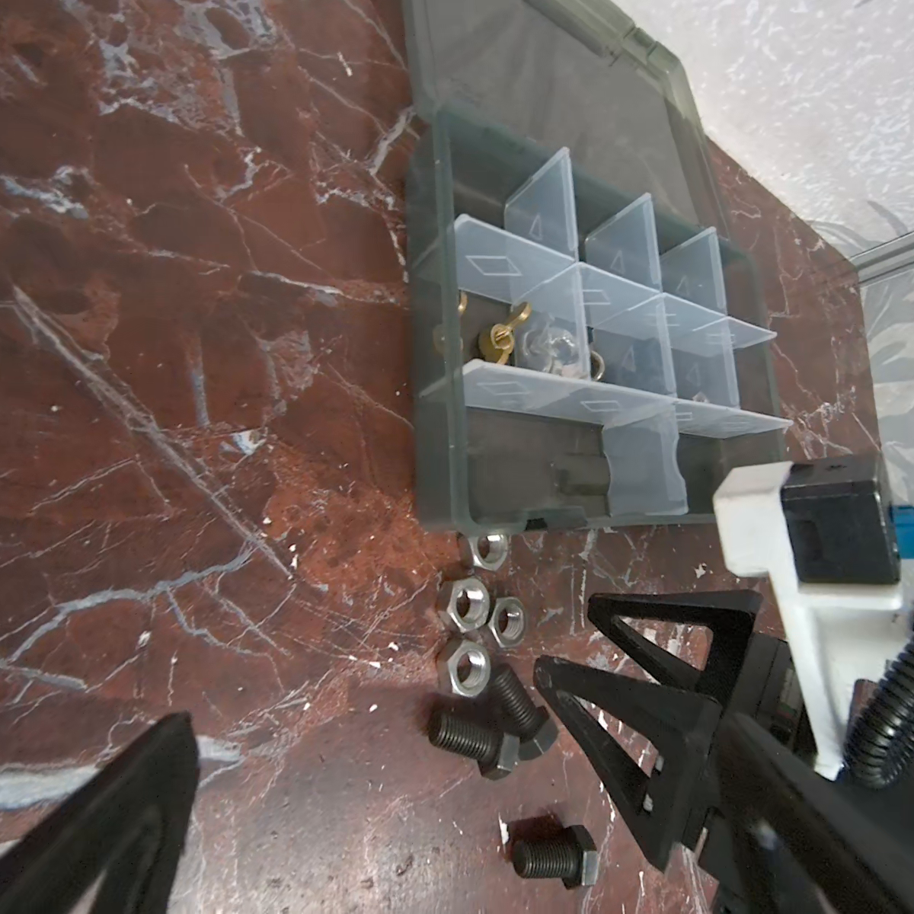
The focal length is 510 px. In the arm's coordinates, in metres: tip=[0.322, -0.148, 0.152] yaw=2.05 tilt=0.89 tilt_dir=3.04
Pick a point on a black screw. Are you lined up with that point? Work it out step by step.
Black screw: at (455, 734)
Spot straight below the gripper: (257, 663)
Offset right in the image ≈ 0.087 m
Offset up in the image ≈ -0.034 m
Image right, in the arm's axes = (cos(yaw), sin(yaw)) = (cos(2.05), sin(2.05)) = (-0.461, 0.887)
Image up, in the arm's axes = (-sin(yaw), cos(yaw)) = (-0.887, -0.461)
Move = offset right × image right + offset up × image up = 0.087 × (-0.461, 0.887) + (-0.034) × (-0.887, -0.461) = (-0.010, 0.093) m
Goal = tip + move = (0.322, -0.148) + (-0.010, 0.093) = (0.312, -0.055) m
Length of the move = √((-0.010)² + 0.093²) = 0.094 m
Lined up (within 0.02 m)? 0.094 ≥ 0.02, so no
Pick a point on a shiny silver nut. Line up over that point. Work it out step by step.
Shiny silver nut: at (465, 658)
Spot straight below the gripper: (257, 663)
Offset right in the image ≈ 0.101 m
Offset up in the image ≈ -0.004 m
Image right, in the arm's axes = (cos(yaw), sin(yaw)) = (cos(2.05), sin(2.05)) = (-0.461, 0.887)
Image up, in the arm's axes = (-sin(yaw), cos(yaw)) = (-0.887, -0.461)
Move = offset right × image right + offset up × image up = 0.101 × (-0.461, 0.887) + (-0.004) × (-0.887, -0.461) = (-0.043, 0.091) m
Goal = tip + move = (0.322, -0.148) + (-0.043, 0.091) = (0.279, -0.057) m
Length of the move = √((-0.043)² + 0.091²) = 0.101 m
Already lined up (within 0.02 m)? 0.101 ≥ 0.02, so no
